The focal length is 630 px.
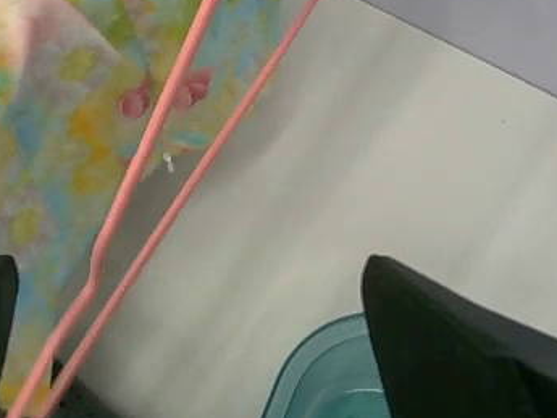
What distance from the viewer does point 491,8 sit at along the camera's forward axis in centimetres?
60.4

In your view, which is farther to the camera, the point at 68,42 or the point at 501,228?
the point at 501,228

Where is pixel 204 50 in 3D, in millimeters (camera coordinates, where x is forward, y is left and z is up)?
(372, 45, 94)

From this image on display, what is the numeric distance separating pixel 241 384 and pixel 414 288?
15.75 inches

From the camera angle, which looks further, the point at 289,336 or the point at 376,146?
the point at 376,146

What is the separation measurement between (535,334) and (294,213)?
467 millimetres

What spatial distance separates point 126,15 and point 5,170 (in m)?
0.101

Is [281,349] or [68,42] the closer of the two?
[68,42]

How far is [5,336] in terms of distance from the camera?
0.137 meters

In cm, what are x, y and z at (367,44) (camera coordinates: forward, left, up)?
(65.8, -8.9, 16.9)

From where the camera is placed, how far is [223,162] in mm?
588

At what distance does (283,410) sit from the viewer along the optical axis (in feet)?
1.360

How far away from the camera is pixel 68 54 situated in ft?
0.990

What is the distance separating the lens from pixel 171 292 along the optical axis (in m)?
0.529

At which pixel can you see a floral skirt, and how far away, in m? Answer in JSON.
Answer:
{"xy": [28, 102], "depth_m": 0.292}

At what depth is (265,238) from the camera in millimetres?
557

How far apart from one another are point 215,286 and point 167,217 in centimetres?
7.5

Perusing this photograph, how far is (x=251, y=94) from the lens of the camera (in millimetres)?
442
